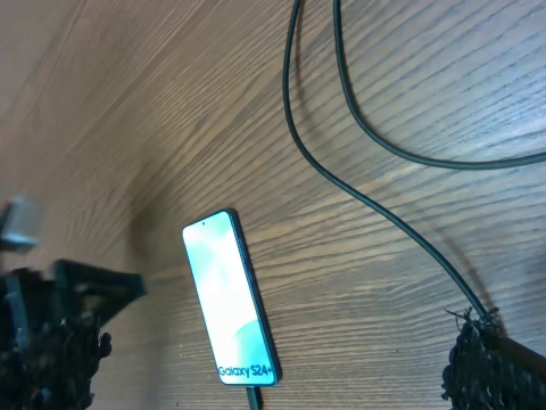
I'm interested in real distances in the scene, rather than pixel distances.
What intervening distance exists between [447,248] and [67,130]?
521 mm

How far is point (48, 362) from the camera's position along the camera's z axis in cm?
7.4

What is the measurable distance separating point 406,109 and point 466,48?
0.05 meters

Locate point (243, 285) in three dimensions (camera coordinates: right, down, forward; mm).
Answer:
(-25, 71, 327)

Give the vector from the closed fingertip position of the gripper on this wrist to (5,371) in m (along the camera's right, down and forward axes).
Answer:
(-0.047, -0.006, -0.031)

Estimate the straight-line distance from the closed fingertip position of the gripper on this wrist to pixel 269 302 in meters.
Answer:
0.23

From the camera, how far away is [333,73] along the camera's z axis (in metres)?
0.27

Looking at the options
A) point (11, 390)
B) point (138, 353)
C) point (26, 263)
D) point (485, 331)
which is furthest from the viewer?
point (26, 263)

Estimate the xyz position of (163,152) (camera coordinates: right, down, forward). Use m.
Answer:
(-0.117, -0.057, 0.398)

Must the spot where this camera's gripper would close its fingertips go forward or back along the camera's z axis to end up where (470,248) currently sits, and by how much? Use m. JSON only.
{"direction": "forward", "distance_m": 0.126}

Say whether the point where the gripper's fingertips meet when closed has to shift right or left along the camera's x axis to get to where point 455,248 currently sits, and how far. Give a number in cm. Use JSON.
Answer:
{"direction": "right", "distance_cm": 11.2}

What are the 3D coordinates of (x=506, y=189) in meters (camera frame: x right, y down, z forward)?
(0.134, -0.009, 0.207)

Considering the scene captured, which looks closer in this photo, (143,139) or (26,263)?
(143,139)

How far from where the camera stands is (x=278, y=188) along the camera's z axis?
307 millimetres

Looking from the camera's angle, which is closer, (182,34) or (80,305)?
(80,305)

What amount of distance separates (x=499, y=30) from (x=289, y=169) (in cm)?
16.4

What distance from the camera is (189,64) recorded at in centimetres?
36.2

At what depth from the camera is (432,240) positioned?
0.23 m

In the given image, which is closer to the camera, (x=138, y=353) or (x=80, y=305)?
(x=80, y=305)

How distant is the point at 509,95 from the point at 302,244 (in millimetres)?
171

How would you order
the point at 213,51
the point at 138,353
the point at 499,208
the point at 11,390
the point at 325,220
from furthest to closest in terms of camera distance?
1. the point at 138,353
2. the point at 213,51
3. the point at 325,220
4. the point at 499,208
5. the point at 11,390

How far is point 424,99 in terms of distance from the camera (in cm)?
23.1

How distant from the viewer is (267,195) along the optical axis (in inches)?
12.37

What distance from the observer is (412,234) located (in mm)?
237

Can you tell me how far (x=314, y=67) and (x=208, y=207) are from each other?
16.4cm

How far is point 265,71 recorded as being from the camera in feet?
1.00

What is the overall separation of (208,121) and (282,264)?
153 mm
